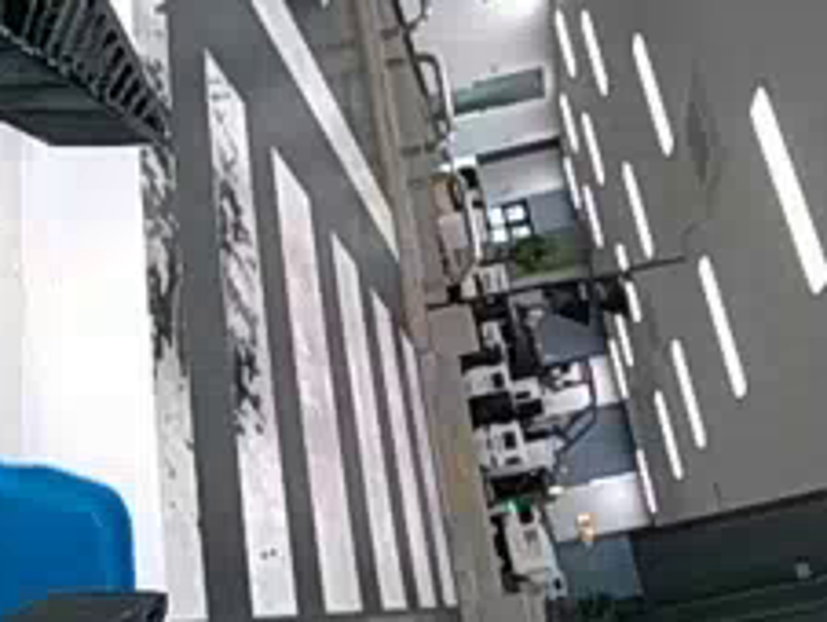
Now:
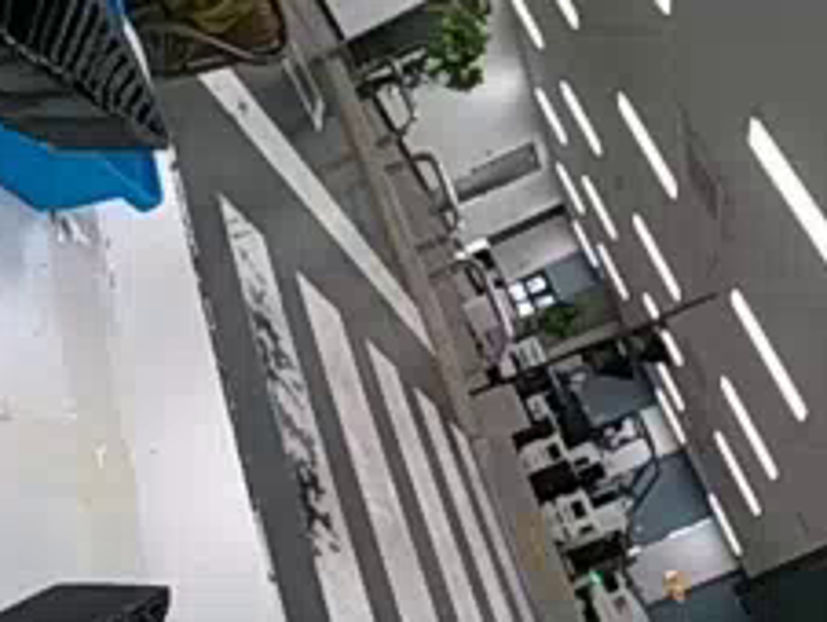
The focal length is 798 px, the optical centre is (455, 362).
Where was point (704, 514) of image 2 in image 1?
[629, 467]
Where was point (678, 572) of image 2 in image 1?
[592, 517]
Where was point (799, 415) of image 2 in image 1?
[738, 390]
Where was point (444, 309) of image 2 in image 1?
[418, 218]
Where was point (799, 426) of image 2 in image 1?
[735, 401]
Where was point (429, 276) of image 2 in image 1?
[409, 182]
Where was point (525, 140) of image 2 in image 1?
[534, 64]
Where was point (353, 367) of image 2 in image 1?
[312, 257]
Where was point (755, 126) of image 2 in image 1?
[760, 98]
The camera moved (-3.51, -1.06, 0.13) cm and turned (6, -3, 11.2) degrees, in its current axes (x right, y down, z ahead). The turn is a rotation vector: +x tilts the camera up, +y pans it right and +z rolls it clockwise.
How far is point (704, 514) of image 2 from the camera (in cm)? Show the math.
Match in image 1: (629, 467)
Lens distortion: small
With the camera's turn undone = (629, 467) rotated by (-6, 3, -11.2) degrees = (703, 514)
Shift in x = 703 - 704 = -1 px, too small to triangulate
Depth by eye ≈ 1142.2 cm
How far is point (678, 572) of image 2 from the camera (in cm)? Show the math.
Match in image 1: (592, 517)
Lens distortion: small
With the camera's turn undone = (592, 517) rotated by (-6, 3, -11.2) degrees = (676, 572)
Shift in x = 676 - 678 = -2 px, too small to triangulate
Depth by eye ≈ 1162.5 cm
